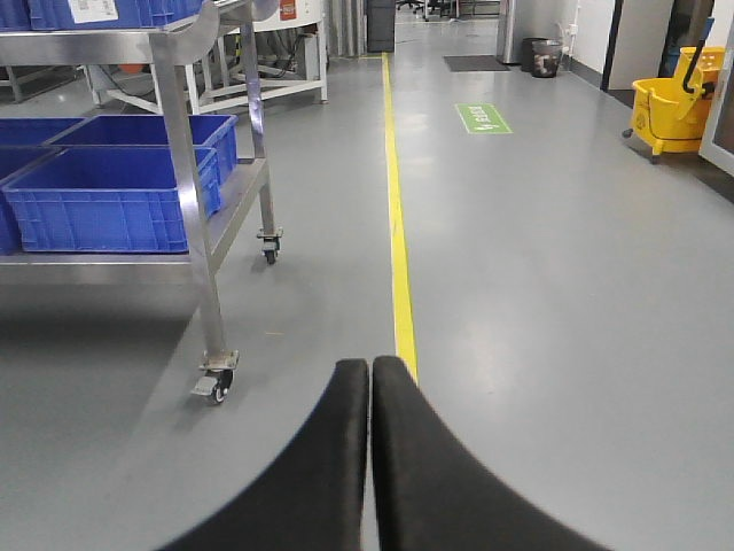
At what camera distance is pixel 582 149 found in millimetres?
3230

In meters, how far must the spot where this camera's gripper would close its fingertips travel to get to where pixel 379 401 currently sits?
0.023

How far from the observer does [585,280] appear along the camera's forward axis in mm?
1972

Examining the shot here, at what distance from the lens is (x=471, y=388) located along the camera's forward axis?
1.500 metres

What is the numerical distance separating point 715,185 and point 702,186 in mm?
67

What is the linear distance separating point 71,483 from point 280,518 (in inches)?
56.11

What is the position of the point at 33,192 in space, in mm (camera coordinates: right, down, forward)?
(-766, -149, 1318)

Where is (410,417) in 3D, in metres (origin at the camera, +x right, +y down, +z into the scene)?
(0.007, 0.026, 0.091)

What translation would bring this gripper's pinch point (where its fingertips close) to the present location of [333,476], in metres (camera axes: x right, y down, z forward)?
(-0.004, -0.002, -0.047)

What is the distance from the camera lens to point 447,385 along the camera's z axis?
1.511m

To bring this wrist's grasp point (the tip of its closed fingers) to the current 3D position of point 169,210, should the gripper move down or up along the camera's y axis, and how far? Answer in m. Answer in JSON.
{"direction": "up", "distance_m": 0.138}

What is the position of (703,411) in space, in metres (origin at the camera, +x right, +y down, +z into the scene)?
(0.827, 0.380, 1.411)

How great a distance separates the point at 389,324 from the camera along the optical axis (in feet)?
5.799

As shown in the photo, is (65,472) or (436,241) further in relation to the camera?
(436,241)

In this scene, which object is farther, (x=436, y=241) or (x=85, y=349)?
(x=436, y=241)

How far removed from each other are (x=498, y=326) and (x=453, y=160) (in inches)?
62.15

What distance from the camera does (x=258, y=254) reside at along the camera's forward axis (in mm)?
2200

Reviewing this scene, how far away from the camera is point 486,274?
6.647 ft

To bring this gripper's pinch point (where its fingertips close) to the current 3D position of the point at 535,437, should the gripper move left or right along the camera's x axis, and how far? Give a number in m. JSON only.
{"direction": "right", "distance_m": 0.393}

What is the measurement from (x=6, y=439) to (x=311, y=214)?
144.4 centimetres

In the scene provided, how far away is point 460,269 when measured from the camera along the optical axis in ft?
6.769

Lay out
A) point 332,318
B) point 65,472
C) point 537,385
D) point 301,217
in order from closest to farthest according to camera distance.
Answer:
point 65,472 → point 537,385 → point 332,318 → point 301,217

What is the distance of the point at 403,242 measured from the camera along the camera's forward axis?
225.5 cm

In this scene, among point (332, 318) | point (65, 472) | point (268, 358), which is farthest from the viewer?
point (332, 318)

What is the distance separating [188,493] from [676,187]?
98.59 inches

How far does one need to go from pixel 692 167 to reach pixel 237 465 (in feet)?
8.981

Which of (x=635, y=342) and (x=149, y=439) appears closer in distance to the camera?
(x=149, y=439)
